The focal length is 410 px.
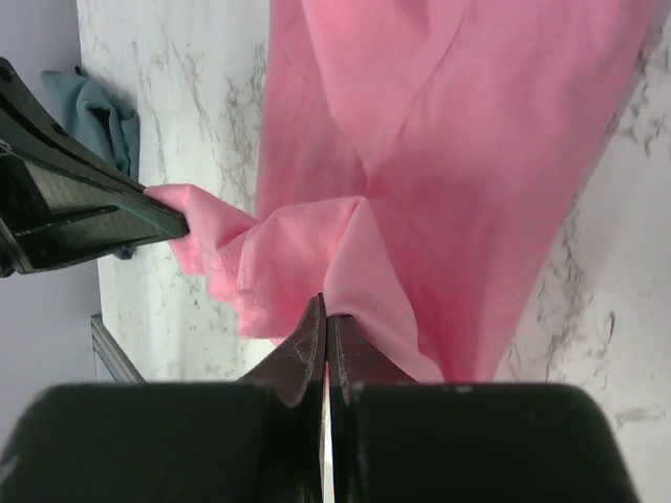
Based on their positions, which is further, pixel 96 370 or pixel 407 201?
pixel 96 370

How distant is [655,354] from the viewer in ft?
0.536

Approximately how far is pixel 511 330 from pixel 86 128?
51.5 cm

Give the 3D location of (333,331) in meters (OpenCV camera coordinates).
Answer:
(0.000, 0.021, 0.111)

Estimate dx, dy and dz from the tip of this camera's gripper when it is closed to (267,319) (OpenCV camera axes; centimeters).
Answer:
(-2.7, 0.8, 2.9)

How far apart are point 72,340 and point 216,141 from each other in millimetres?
648

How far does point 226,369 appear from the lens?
1.398 ft

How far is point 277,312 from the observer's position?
0.178 metres

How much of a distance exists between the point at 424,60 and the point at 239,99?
0.183 m

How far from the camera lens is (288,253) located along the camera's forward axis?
176 millimetres

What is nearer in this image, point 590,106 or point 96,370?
point 590,106

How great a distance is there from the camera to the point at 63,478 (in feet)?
0.097

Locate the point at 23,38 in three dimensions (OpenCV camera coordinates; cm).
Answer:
(-43.6, -30.1, 57.1)

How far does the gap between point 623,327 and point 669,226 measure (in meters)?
0.045

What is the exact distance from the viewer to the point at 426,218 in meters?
0.214

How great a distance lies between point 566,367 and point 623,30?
5.52 inches

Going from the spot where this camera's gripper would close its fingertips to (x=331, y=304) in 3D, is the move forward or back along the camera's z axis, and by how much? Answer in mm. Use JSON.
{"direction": "back", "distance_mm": 18}

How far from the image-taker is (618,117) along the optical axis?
15.9 cm

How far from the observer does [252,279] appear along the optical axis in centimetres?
17.8

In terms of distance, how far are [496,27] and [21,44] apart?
2.219ft

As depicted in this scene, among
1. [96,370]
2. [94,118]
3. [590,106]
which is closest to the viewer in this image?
[590,106]

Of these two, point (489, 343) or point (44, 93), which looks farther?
point (44, 93)

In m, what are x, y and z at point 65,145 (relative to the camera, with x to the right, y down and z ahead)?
(-0.139, -0.056, 0.210)

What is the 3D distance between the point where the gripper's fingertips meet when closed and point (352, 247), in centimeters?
2.4

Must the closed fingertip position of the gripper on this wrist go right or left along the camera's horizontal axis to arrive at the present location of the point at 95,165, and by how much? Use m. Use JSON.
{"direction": "left", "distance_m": 0.123}

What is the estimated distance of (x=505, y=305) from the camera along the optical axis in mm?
196

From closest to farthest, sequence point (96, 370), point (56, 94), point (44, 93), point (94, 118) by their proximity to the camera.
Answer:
point (94, 118) → point (56, 94) → point (44, 93) → point (96, 370)
